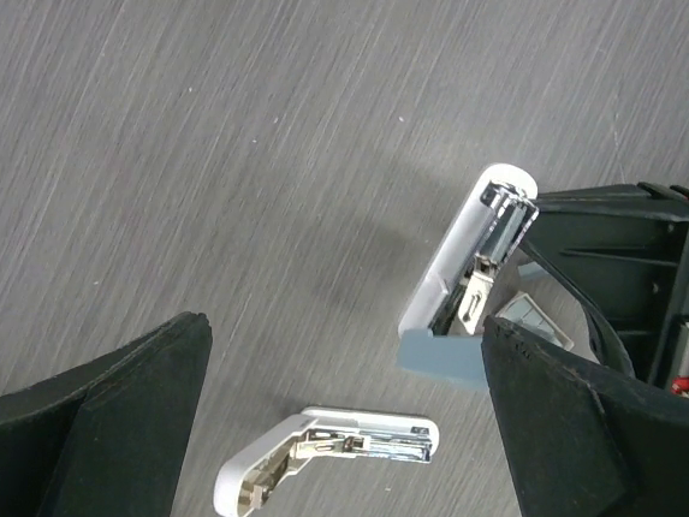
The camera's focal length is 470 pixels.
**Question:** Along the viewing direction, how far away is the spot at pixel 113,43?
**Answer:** 33.7 centimeters

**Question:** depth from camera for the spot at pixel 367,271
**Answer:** 35.2 centimeters

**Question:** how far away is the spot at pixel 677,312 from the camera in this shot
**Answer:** 21.0 centimeters

